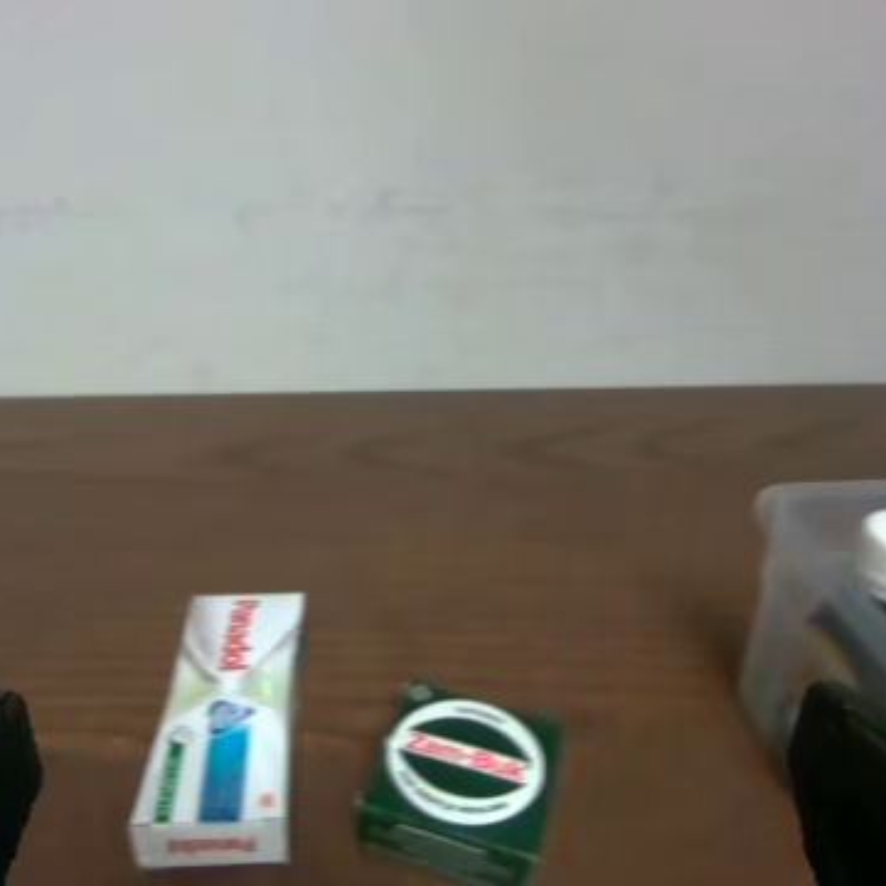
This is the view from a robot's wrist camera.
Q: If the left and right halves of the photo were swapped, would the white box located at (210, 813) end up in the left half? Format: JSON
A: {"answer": "no"}
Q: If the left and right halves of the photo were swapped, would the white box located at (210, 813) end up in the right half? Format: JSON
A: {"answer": "yes"}
